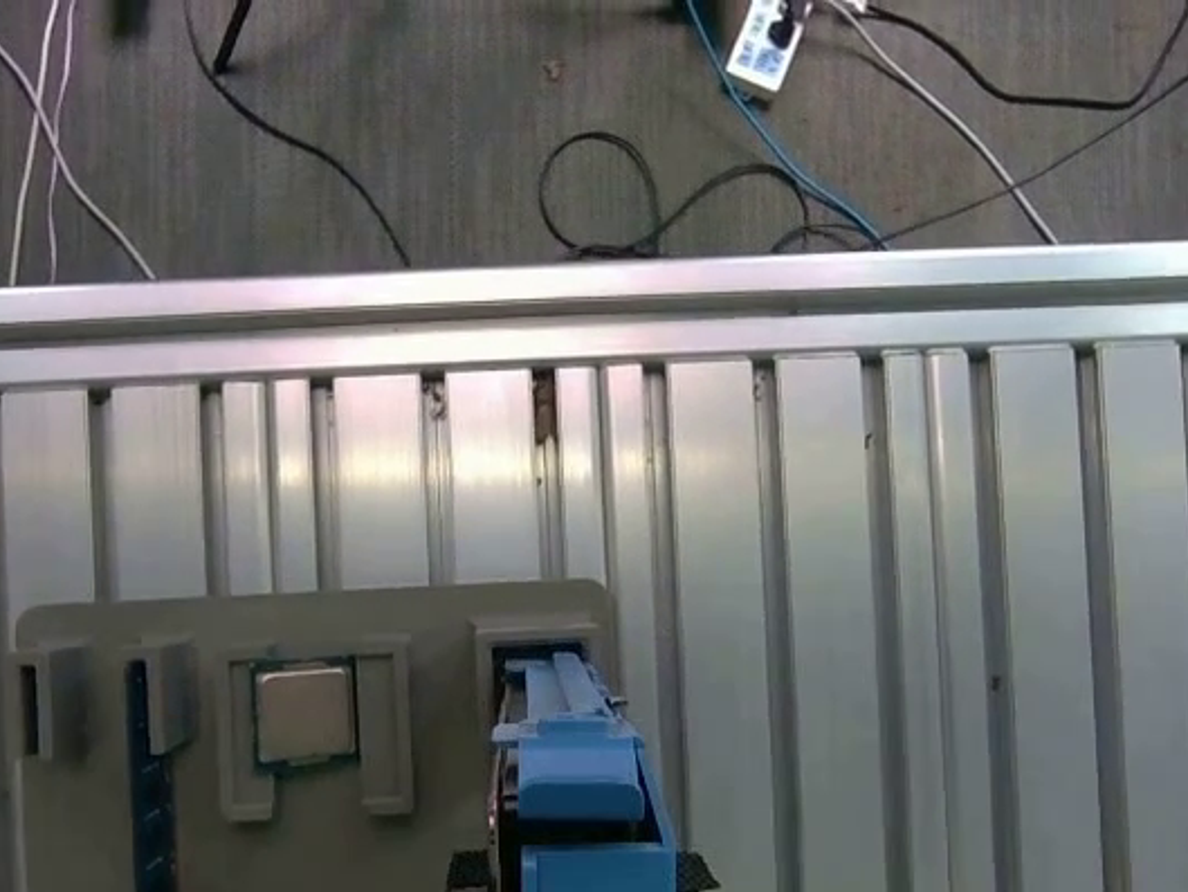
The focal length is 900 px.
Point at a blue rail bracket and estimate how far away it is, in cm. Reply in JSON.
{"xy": [591, 863], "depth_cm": 12.0}
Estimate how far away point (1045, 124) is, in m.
1.191
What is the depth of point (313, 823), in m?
0.307
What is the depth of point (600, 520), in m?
0.322
